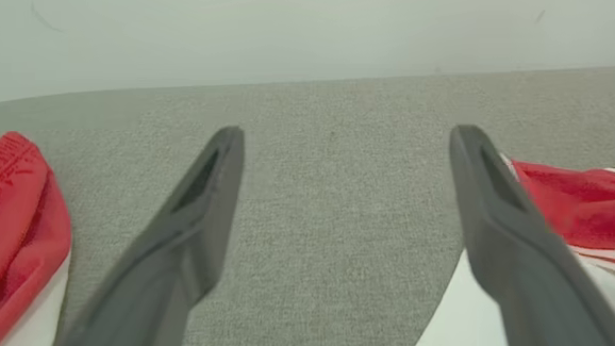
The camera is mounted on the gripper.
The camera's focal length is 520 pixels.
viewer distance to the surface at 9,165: 0.327 m
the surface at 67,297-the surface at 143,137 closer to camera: the surface at 67,297
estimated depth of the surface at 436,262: 0.268 m
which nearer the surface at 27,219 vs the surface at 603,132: the surface at 27,219
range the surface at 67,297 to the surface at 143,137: 0.148 m
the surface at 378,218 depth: 0.294 m
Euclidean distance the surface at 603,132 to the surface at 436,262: 0.185 m
